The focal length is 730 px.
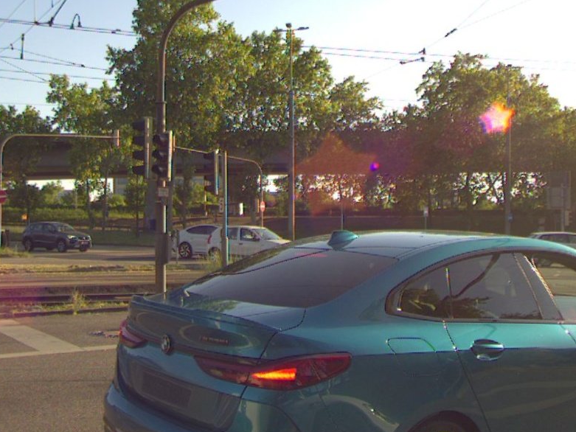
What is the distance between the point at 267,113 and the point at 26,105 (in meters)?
19.2

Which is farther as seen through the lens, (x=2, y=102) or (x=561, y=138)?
(x=561, y=138)

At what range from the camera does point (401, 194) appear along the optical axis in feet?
252

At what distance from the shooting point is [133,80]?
48479 mm

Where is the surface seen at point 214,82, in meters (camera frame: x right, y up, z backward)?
(-4.74, 8.29, -46.52)

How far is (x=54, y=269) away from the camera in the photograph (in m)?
21.5

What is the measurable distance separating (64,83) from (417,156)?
123 feet

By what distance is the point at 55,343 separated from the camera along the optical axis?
27.0ft

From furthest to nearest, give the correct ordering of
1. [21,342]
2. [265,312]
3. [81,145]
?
[81,145] > [21,342] > [265,312]

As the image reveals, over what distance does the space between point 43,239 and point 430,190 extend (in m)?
44.1

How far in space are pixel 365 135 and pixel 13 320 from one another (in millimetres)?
70166

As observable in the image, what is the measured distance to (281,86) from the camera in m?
53.8

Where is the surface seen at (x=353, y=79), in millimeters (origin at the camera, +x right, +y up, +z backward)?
(6881, 14120, -79402)

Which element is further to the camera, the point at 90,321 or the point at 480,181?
the point at 480,181

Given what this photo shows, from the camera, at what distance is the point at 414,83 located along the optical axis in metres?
78.5

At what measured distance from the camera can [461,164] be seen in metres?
70.3

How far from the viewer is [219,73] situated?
47409mm

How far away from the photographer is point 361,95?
7726 centimetres

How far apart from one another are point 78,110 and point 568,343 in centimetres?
5229

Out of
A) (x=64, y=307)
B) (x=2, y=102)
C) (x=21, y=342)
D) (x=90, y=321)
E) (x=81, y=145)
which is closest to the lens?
(x=21, y=342)

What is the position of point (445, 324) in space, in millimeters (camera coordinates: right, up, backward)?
(728, -489, -3478)

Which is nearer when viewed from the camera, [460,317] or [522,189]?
[460,317]

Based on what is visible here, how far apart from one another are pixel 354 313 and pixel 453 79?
233 ft
